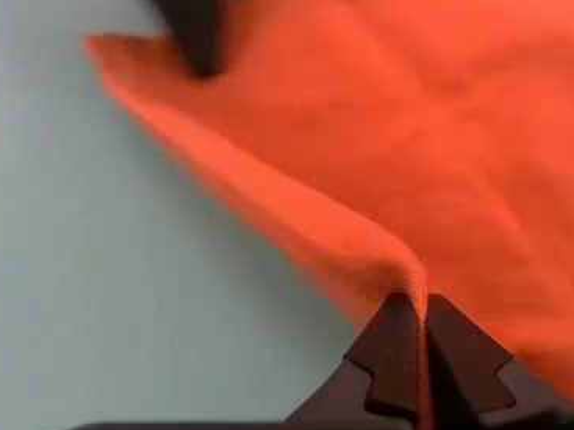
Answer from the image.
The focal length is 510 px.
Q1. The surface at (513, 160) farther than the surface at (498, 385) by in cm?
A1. 8.3 cm

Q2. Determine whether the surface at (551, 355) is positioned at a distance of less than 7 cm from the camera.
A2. No

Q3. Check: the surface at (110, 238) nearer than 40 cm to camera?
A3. Yes

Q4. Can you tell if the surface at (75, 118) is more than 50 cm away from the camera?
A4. No

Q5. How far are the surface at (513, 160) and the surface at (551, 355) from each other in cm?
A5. 5.8 cm

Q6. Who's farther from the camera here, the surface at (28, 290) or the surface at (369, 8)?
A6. The surface at (28, 290)

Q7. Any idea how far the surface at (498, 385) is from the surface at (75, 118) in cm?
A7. 26.0 cm

